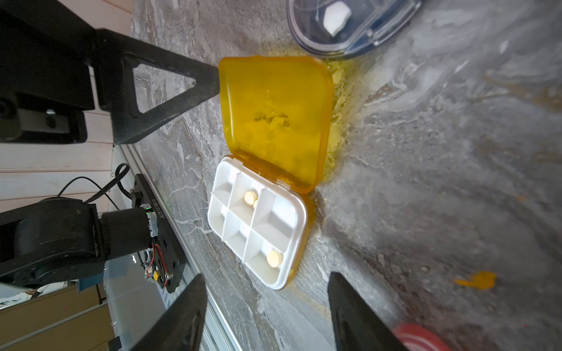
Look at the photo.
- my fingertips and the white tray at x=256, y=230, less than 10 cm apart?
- Yes
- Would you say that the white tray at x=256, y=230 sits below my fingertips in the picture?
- No
